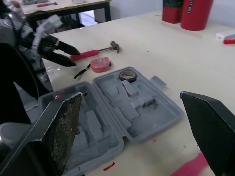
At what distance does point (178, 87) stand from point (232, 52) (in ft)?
0.959

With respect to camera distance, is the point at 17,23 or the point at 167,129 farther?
the point at 17,23

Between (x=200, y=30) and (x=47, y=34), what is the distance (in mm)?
592

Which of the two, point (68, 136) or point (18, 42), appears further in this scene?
point (18, 42)

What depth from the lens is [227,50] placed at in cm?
47.1

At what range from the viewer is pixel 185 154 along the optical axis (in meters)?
0.220

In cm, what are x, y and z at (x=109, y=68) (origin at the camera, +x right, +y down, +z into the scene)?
(-2.4, -5.4, 42.3)

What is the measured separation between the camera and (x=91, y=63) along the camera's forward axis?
42.8 centimetres

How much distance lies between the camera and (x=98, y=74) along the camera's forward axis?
40.7cm

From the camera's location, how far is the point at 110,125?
0.827 ft

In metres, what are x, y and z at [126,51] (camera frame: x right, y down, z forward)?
(0.032, -0.126, 0.500)

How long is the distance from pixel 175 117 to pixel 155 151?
0.253ft

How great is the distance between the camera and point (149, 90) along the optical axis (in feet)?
1.060

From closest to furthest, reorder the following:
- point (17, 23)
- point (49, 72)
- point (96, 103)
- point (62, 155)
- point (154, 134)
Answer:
point (62, 155)
point (154, 134)
point (96, 103)
point (17, 23)
point (49, 72)

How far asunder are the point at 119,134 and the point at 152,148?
59 mm

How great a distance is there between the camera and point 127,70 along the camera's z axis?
1.258 feet

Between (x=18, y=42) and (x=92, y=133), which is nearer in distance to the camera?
(x=92, y=133)

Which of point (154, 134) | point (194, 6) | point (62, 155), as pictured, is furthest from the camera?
point (194, 6)

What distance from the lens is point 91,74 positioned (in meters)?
0.410

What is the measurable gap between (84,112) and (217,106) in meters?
0.254

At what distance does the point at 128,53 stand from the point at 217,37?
13.12 inches

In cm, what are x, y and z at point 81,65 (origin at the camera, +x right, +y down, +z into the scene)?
(-11.6, -6.7, 45.4)

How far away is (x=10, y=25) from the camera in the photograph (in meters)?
0.351
